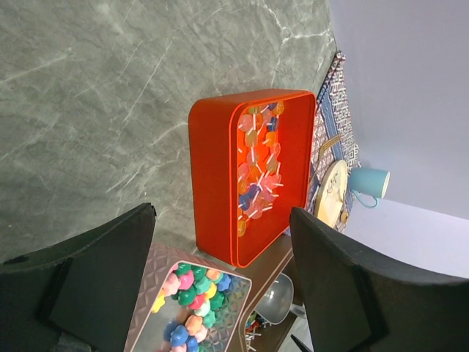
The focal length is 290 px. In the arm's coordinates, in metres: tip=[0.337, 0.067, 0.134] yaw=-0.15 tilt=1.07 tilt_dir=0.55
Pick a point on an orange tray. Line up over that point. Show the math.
Orange tray: at (212, 183)
Going straight down, the gripper lands at: (95, 172)
Offset right in the image ≈ 0.104 m
Offset up in the image ≈ -0.029 m
Image right, in the arm's axes = (cos(yaw), sin(yaw)) = (cos(-0.15), sin(-0.15)) = (0.989, -0.149)
Image up, in the arm's axes = (-sin(yaw), cos(yaw)) = (0.149, 0.989)
Move = offset right × image right + offset up × image up = 0.104 × (0.989, -0.149) + (-0.029) × (0.149, 0.989) = (0.099, -0.044) m
Goal = tip + move = (0.337, 0.067) + (0.099, -0.044) = (0.436, 0.023) m
Distance to move = √(0.099² + (-0.044)²) = 0.108 m
Lined up before the move (within 0.02 m)? 0.108 ≥ 0.02, so no
